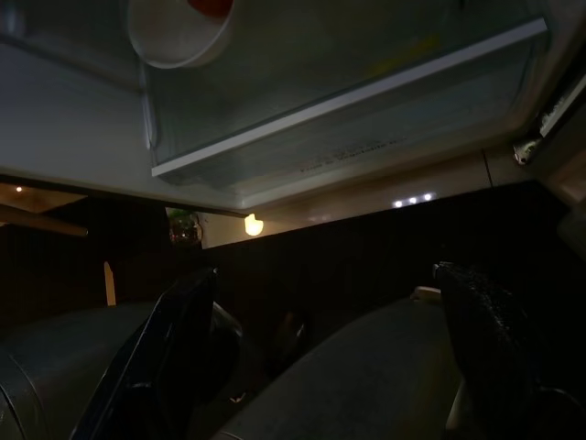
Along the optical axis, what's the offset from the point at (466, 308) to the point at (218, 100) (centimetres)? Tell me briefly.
Just about 49.5 cm.
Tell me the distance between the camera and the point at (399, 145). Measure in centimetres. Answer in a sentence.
The depth is 53.4 cm.
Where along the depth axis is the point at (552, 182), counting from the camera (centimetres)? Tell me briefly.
About 48.5 cm from the camera.
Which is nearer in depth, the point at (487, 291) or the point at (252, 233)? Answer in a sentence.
The point at (487, 291) is nearer.
